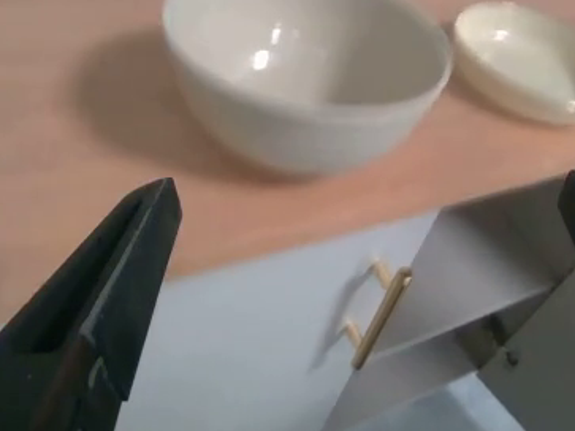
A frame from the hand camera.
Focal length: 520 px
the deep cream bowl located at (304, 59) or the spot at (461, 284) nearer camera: the deep cream bowl located at (304, 59)
